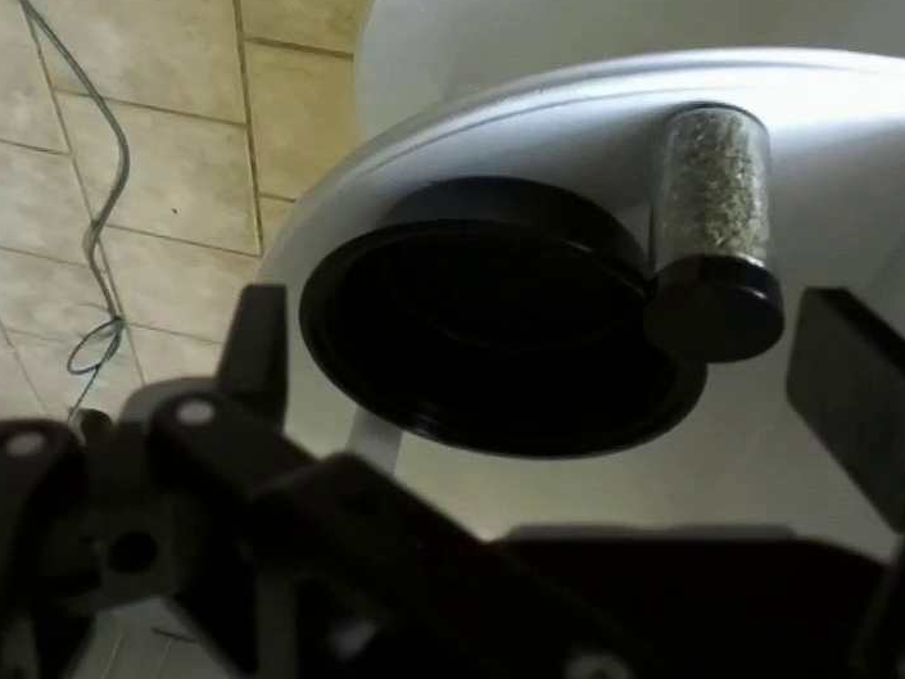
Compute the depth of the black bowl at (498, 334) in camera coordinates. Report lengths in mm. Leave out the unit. 492
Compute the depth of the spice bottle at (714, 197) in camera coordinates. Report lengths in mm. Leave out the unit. 324
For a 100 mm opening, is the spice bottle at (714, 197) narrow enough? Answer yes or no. Yes.
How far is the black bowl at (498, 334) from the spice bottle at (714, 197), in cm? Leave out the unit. 18.7
